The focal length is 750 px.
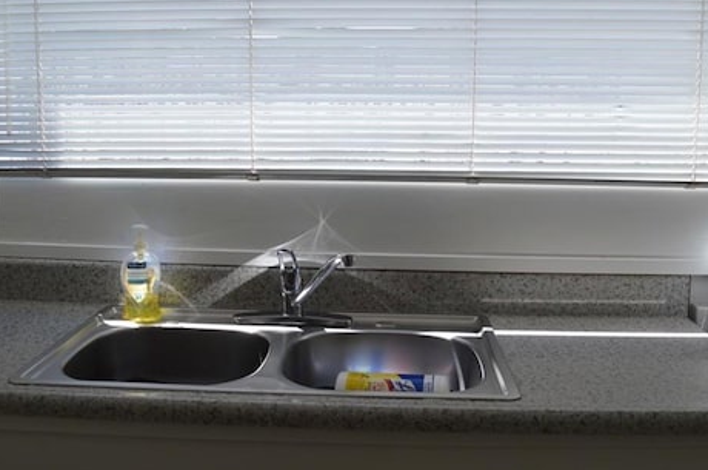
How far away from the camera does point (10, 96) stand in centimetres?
193

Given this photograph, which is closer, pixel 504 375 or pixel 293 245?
pixel 504 375

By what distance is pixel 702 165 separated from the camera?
181 centimetres

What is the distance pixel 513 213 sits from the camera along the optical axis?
6.10 feet

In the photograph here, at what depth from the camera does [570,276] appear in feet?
6.06

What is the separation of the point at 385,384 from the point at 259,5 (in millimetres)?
957

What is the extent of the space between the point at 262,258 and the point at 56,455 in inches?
26.9

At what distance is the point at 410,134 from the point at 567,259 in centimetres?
49

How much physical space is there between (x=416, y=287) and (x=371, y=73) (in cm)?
54

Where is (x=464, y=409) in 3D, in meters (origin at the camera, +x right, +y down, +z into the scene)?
(0.19, 0.30, 1.32)

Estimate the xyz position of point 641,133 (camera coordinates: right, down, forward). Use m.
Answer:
(0.70, -0.25, 1.80)

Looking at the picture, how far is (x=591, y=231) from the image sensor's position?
6.09 feet

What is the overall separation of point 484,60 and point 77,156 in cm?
106

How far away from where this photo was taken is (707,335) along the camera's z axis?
67.5 inches

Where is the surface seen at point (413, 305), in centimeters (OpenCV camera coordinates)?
(15, 17, 187)

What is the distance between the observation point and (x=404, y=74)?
5.96 ft

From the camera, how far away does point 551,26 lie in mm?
1788

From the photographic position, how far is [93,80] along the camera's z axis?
1.90 metres

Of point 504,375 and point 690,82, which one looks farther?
point 690,82

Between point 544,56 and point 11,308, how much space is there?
1.45 metres
